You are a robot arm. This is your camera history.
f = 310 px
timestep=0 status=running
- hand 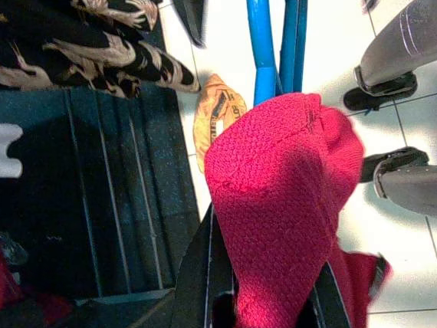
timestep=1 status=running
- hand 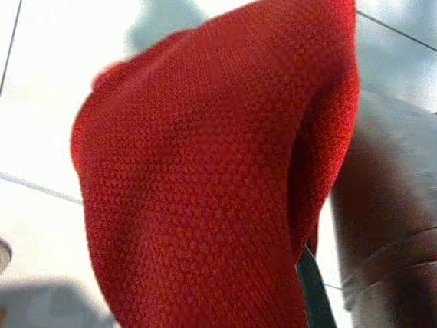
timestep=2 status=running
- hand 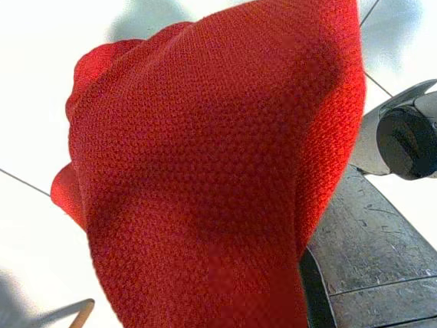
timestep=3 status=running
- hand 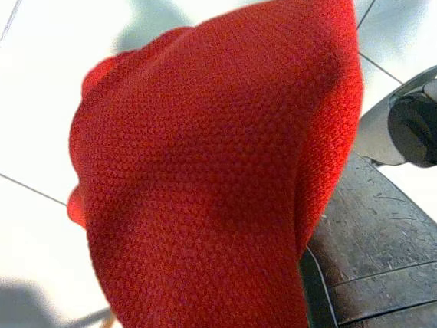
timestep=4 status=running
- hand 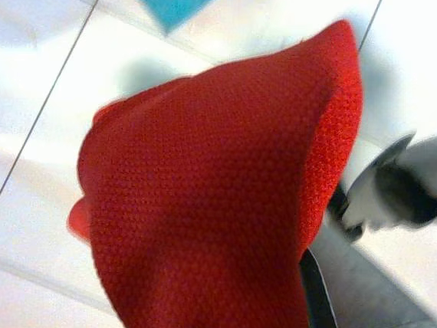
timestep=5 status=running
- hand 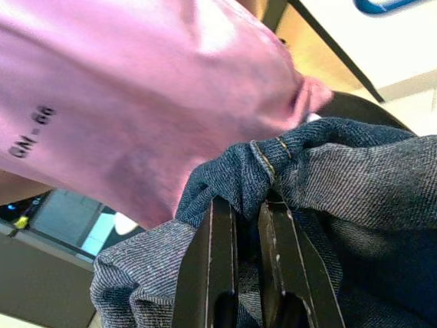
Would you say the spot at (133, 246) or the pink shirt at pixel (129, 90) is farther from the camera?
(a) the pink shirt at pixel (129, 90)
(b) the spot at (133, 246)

(a)

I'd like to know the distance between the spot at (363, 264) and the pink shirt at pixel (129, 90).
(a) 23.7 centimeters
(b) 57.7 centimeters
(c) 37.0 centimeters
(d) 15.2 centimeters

(a)

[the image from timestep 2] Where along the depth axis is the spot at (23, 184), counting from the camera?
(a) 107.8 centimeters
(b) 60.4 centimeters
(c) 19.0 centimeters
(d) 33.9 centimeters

(b)

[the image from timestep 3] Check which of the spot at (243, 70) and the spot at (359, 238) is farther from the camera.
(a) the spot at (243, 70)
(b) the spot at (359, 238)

(b)

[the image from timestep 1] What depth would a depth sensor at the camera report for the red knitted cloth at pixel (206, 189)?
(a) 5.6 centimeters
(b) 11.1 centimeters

(a)

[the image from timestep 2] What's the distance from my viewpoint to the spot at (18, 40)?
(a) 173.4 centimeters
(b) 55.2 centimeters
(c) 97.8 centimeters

(b)

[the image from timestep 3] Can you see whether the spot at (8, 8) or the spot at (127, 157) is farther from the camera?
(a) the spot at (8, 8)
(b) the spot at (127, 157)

(a)

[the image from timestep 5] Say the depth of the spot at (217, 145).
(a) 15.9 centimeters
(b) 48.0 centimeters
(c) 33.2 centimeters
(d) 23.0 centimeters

(c)

